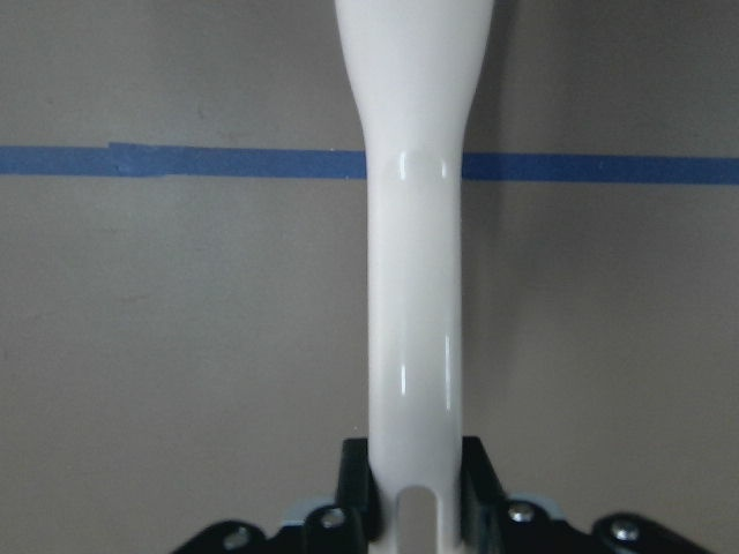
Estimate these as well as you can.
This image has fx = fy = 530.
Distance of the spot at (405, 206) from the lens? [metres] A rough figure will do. 0.13 m
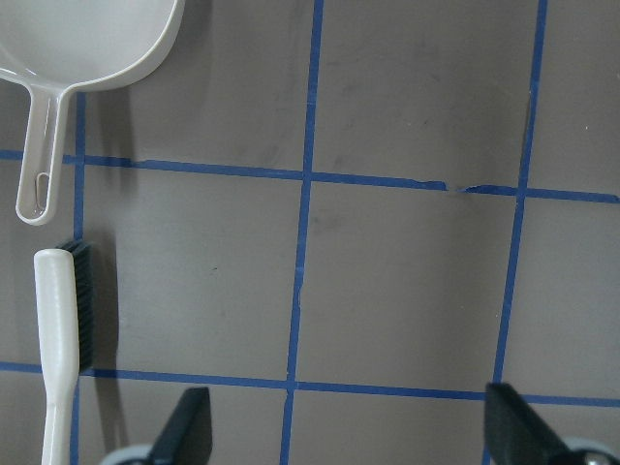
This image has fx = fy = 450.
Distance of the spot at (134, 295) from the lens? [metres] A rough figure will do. 0.50 m
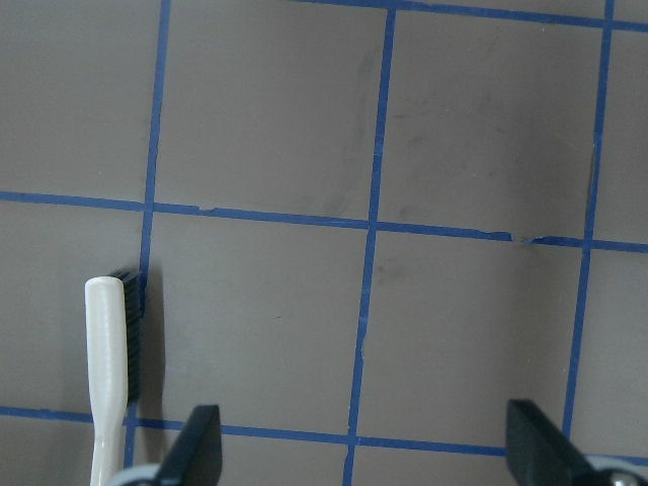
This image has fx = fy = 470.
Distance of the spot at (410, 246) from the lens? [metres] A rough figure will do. 0.51 m
